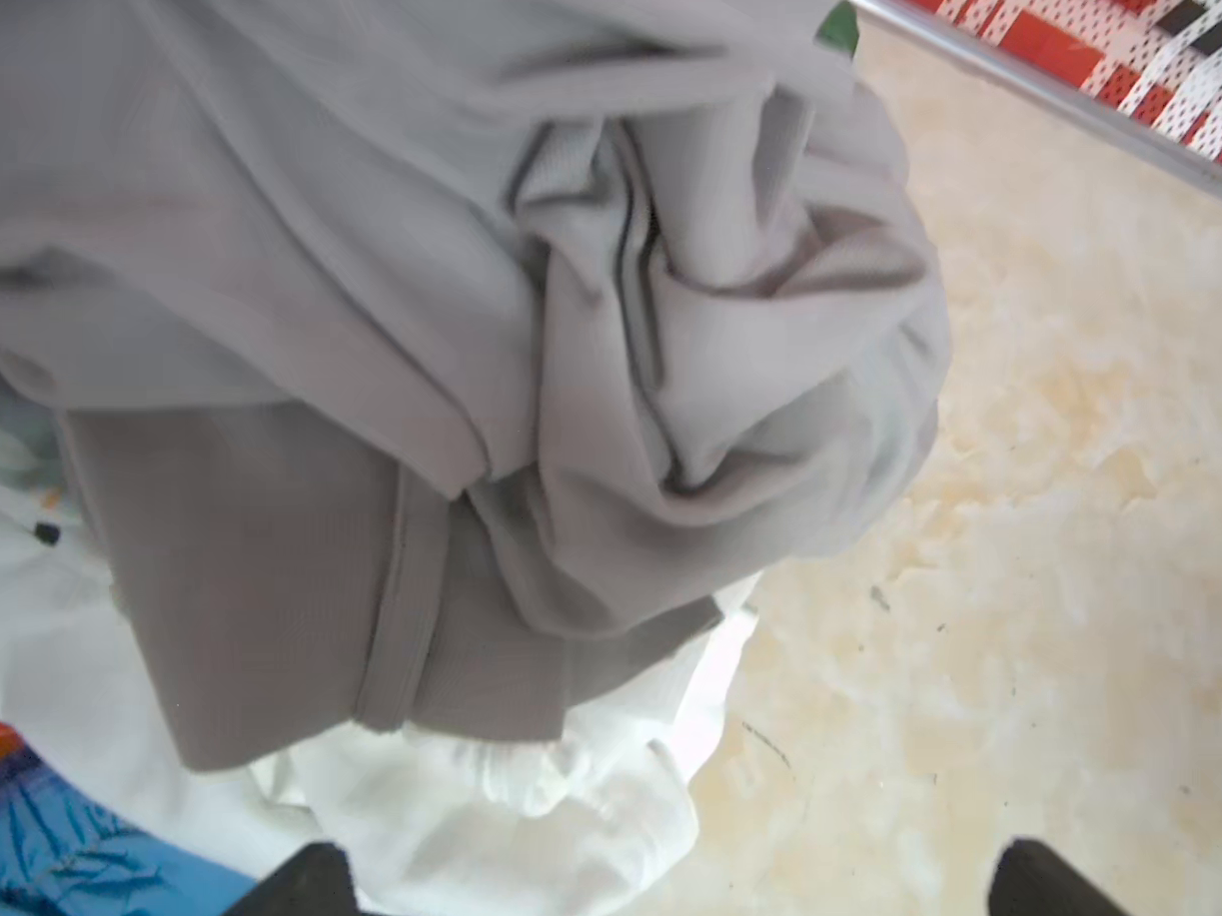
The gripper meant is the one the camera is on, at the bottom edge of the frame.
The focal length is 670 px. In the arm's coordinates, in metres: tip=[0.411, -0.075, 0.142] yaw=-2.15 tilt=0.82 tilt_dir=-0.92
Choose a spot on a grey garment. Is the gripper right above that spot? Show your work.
Grey garment: pixel (461, 174)
Where the gripper would land: (553, 815)
Error right in the picture ≈ -0.036 m
Error up in the picture ≈ 0.099 m
Picture right, in the arm's axes = (cos(yaw), sin(yaw)) = (cos(-2.15), sin(-2.15)) = (-0.547, -0.837)
Picture up, in the arm's axes = (-sin(yaw), cos(yaw)) = (0.837, -0.547)
Move = error right · picture right + error up · picture up = -0.036 · (-0.547, -0.837) + 0.099 · (0.837, -0.547) = (0.103, -0.024) m
Goal = tip + move = (0.411, -0.075) + (0.103, -0.024) = (0.514, -0.099) m
Distance to move = √(0.103² + (-0.024)²) = 0.106 m
Lined up (within 0.02 m)? 0.106 ≥ 0.02, so no
